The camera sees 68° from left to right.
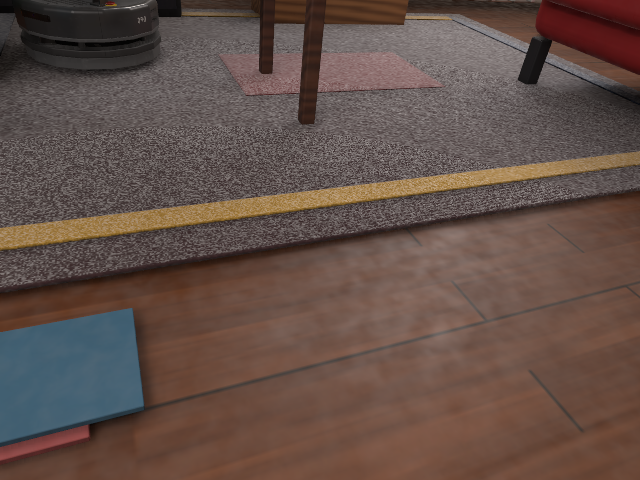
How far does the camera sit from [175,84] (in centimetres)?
183.2

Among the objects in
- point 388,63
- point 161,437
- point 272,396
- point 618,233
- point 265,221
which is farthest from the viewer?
point 388,63

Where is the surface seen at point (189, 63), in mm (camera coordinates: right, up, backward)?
(-556, 752, -2041)

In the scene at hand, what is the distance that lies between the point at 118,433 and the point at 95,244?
46.1 cm

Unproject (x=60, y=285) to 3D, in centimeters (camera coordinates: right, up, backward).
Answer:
(-51.8, -9.1, -95.5)

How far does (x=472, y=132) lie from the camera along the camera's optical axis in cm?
174.1

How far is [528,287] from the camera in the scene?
109.4 centimetres

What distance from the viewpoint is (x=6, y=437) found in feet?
2.22

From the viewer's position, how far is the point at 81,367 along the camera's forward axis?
780mm

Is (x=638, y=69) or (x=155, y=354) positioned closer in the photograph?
(x=155, y=354)

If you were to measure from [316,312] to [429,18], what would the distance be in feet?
9.46

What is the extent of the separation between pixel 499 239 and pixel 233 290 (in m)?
0.70

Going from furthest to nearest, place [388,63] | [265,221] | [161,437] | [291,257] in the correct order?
1. [388,63]
2. [265,221]
3. [291,257]
4. [161,437]

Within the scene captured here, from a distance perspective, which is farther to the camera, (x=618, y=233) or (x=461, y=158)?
(x=461, y=158)

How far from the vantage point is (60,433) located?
27.60 inches

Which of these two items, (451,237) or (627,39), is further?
(627,39)

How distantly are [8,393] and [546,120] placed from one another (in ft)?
6.41

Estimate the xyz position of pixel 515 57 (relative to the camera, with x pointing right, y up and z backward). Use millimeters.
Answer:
(1083, 1011, -2653)

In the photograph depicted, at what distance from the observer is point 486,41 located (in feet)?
9.47

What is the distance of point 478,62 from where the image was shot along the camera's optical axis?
8.195 ft

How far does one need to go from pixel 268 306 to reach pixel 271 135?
76.0 cm

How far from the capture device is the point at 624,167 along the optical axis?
1.63 m

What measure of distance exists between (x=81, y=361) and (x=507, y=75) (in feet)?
7.50
